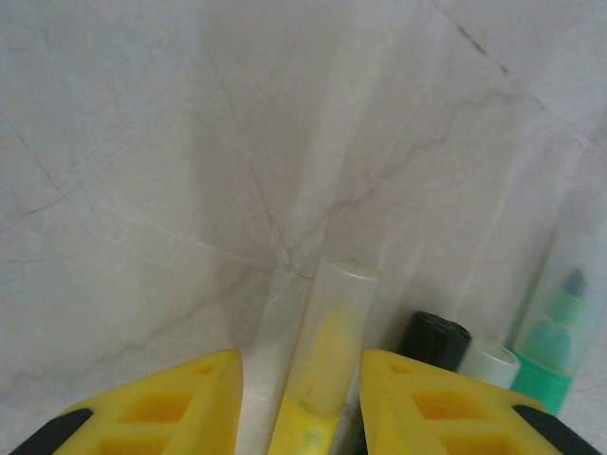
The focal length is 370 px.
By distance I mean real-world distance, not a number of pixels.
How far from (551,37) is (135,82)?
0.097 m

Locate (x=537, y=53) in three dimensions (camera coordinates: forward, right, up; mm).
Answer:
(89, 58, 42)

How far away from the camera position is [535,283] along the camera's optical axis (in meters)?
0.103

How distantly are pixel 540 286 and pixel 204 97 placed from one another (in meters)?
0.101

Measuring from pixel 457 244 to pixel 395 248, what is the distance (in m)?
0.017

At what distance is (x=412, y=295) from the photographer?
9.8 cm

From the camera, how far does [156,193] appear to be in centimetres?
8.4

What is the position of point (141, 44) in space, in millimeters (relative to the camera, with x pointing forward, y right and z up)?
(77, -33, 39)

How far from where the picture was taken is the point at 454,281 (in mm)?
99

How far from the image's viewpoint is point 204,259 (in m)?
0.088

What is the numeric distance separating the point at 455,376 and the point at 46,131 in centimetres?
9.8

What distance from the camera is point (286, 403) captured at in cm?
9.2

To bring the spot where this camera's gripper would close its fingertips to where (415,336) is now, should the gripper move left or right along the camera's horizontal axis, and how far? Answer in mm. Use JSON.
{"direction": "right", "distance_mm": 28}

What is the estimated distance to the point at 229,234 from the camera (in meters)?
0.088

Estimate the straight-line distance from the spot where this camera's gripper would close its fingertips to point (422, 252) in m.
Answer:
0.043

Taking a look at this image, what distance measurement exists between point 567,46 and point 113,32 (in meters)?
0.105

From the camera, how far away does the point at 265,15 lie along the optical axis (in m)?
0.079

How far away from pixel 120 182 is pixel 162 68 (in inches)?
1.03

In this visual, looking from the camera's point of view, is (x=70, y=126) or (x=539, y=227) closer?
(x=70, y=126)

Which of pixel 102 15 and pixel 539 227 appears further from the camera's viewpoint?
pixel 539 227

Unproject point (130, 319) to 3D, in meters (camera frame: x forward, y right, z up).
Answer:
(0.089, -0.040, -0.022)

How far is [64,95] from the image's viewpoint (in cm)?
7.7

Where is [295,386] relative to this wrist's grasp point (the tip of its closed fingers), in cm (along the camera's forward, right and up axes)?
(-0.3, -0.1, -0.3)
